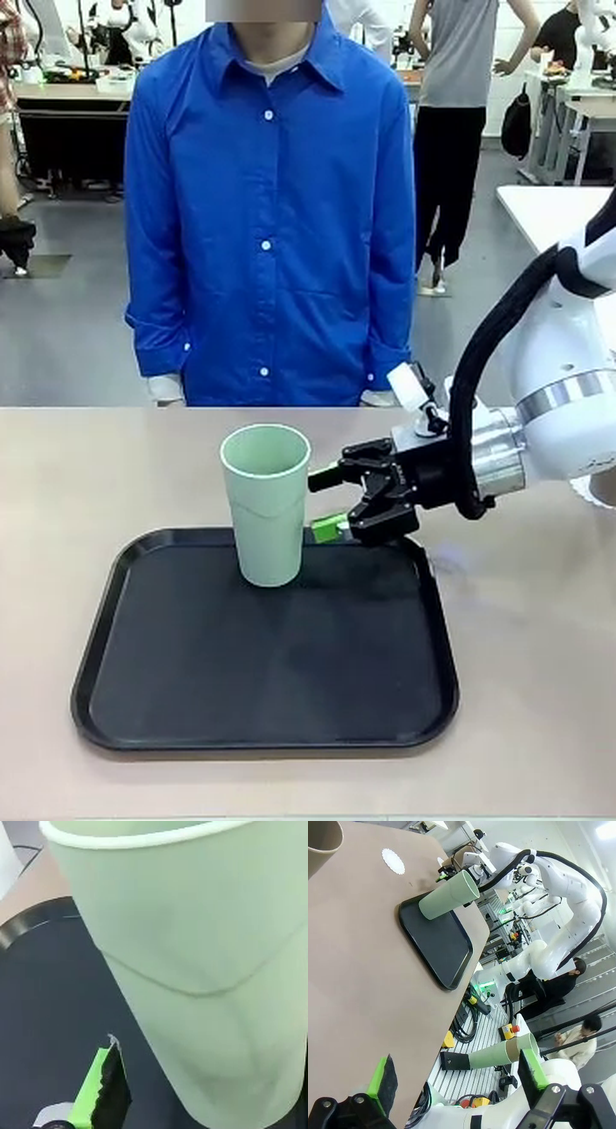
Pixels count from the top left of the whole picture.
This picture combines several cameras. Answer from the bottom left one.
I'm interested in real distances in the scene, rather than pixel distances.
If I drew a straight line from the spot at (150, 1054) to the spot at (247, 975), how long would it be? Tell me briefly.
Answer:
About 142 mm, straight-line.
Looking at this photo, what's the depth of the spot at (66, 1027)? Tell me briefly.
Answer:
Approximately 292 mm.
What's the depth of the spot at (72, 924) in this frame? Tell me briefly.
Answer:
About 379 mm.
